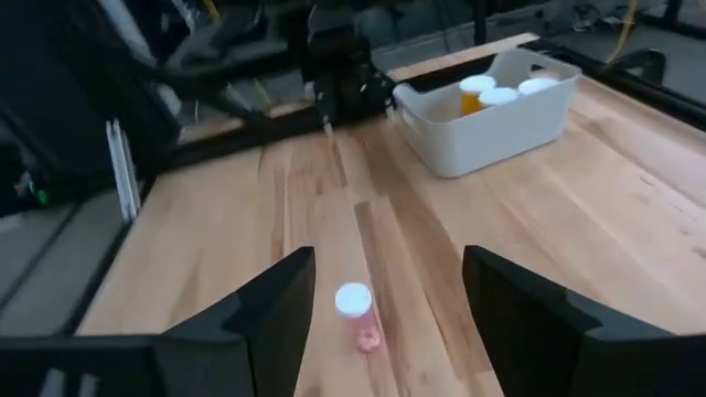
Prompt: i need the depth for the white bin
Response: 15.6in

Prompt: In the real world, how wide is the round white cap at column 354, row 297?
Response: 1.0in

